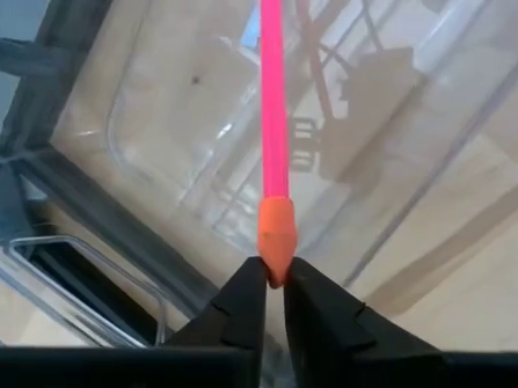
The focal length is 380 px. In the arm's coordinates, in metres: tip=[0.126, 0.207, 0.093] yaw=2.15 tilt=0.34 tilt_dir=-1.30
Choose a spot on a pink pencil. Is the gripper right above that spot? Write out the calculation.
Pink pencil: pixel (276, 226)
Where the gripper would land: (323, 200)
Gap right in the image: about 0.002 m
Gap up in the image: about 0.017 m (measured in the arm's xy plane; from this camera angle, the point appears below the landing spot)
Image right, in the arm's axes = (cos(yaw), sin(yaw)) = (cos(2.15), sin(2.15)) = (-0.547, 0.837)
Image up, in the arm's axes = (-sin(yaw), cos(yaw)) = (-0.837, -0.547)
Move = gap right * image right + gap up * image up = 0.002 * (-0.547, 0.837) + 0.017 * (-0.837, -0.547) = (-0.015, -0.008) m
New position = tip + move = (0.126, 0.207) + (-0.015, -0.008) = (0.111, 0.199) m
Length of the move = sqrt((-0.015)^2 + (-0.008)^2) = 0.017 m
Lined up (within 0.02 m)? 0.017 < 0.02, so yes
